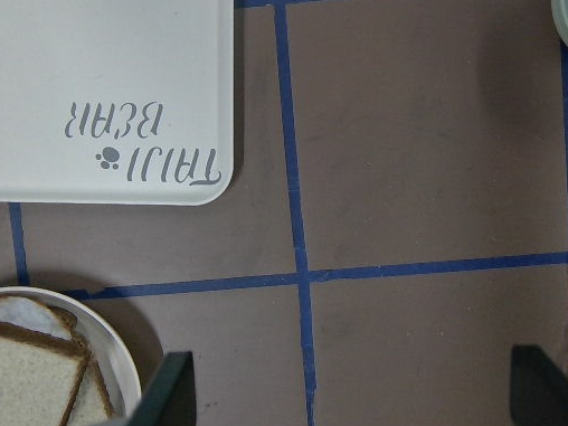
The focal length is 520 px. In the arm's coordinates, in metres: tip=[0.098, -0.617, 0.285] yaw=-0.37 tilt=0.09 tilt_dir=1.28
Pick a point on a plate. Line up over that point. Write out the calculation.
Plate: at (120, 348)
Where the gripper would land: (328, 231)
Gap right in the image ~ -0.186 m
Gap up in the image ~ -0.099 m
Image right, in the arm's axes = (cos(yaw), sin(yaw)) = (cos(-0.37), sin(-0.37)) = (0.932, -0.362)
Image up, in the arm's axes = (-sin(yaw), cos(yaw)) = (0.362, 0.932)
Move = gap right * image right + gap up * image up = -0.186 * (0.932, -0.362) + (-0.099) * (0.362, 0.932) = (-0.209, -0.025) m
New position = tip + move = (0.098, -0.617) + (-0.209, -0.025) = (-0.111, -0.642) m
Length of the move = sqrt((-0.209)**2 + (-0.025)**2) = 0.210 m
Lined up to begin with (within 0.02 m)? 0.210 >= 0.02, so no
